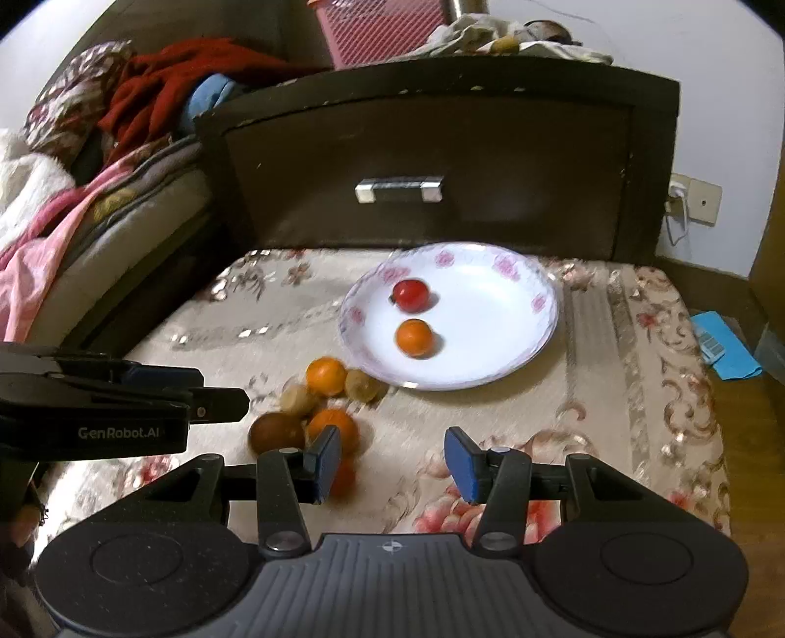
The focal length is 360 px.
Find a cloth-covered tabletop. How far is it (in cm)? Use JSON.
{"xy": [613, 407], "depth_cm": 22.5}
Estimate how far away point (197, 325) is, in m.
0.381
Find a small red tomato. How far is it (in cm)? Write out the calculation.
Pixel: (410, 294)
Endpoints: (390, 296), (430, 296)
Size in pixels = 430 - 390 = 40 px
Physical size ≈ 3.5 cm
Depth = focal length * physical size / size in pixels = 360 * 3.5 / 40 = 31.5 cm
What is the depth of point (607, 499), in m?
0.068
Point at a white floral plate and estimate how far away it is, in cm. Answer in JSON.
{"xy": [500, 343], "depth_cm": 28.0}
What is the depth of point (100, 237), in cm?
30.1
